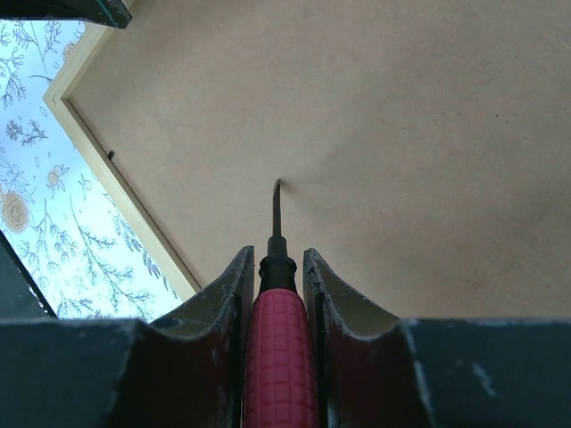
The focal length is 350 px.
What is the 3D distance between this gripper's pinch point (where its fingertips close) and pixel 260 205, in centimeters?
8.7

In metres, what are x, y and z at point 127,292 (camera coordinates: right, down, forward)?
(-0.132, 0.065, 0.293)

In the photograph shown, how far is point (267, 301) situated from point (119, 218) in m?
0.216

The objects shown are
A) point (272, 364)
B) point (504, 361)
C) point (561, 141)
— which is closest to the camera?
point (504, 361)

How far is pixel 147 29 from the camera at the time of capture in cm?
24.6

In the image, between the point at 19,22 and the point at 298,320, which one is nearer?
the point at 298,320

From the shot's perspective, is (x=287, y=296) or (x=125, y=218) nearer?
(x=287, y=296)

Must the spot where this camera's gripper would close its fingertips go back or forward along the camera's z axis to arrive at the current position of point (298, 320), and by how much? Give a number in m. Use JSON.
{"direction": "back", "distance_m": 0.039}

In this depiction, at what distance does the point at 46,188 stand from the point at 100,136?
87 millimetres

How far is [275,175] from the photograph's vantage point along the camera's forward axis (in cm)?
22.6

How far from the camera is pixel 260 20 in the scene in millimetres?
216

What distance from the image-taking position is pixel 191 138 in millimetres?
244

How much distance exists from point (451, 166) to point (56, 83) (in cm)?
30.8

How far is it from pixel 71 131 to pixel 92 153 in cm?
2.8

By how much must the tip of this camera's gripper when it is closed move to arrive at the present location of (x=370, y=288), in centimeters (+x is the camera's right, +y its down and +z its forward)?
(5.5, 2.7, 6.3)

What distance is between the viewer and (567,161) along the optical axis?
17.0cm

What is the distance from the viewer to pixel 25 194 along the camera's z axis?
1.063 feet

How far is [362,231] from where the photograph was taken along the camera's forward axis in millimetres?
210

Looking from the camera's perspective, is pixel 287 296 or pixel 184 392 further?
pixel 287 296

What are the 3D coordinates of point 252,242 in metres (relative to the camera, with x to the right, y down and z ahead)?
(-0.021, 0.019, 0.237)

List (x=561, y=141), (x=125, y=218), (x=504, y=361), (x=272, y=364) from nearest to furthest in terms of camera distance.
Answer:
(x=504, y=361)
(x=272, y=364)
(x=561, y=141)
(x=125, y=218)

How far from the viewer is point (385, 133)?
7.83 inches

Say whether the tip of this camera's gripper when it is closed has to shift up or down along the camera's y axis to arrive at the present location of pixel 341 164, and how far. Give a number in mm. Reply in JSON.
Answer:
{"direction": "up", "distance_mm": 48}

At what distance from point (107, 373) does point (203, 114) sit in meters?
0.227

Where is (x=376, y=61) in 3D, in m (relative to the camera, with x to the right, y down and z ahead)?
(0.052, -0.087, 0.196)

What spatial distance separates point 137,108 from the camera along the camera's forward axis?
0.846 ft

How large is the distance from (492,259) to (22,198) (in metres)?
0.387
